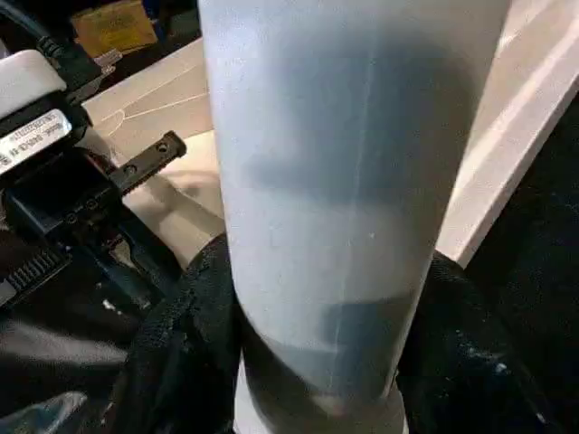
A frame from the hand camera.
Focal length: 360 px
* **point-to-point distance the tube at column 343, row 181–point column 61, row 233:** 18 centimetres
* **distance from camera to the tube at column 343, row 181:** 5 centimetres
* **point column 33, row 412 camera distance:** 17 centimetres
